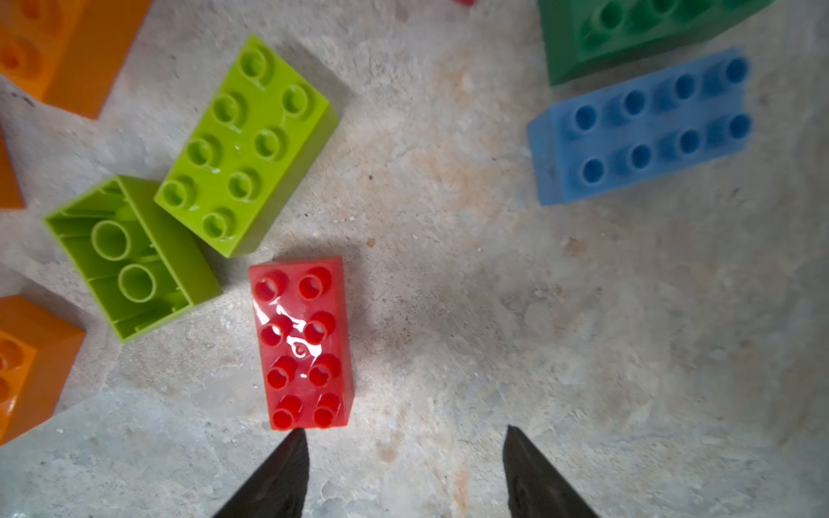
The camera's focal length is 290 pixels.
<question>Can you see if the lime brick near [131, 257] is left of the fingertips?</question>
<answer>Yes</answer>
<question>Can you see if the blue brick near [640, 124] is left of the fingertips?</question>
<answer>No</answer>
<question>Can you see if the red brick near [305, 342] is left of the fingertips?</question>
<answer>Yes</answer>
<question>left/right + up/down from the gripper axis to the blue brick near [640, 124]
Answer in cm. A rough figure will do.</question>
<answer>The in-plane displacement from the gripper axis to the blue brick near [640, 124] amounts to 8 centimeters to the right and 9 centimeters up.</answer>
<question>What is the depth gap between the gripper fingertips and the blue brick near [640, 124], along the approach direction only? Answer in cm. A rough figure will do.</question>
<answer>The forward offset of the blue brick near [640, 124] from the gripper's fingertips along the gripper's pointing direction is 5 centimeters.</answer>
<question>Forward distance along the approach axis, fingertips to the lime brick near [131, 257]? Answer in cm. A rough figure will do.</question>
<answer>Looking down the gripper's axis, the fingertips are behind the lime brick near [131, 257] by 3 centimeters.</answer>
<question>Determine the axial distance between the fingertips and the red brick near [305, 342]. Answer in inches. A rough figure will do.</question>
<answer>Along the tool axis, the red brick near [305, 342] sits beyond the tool tip by 1 inch.</answer>
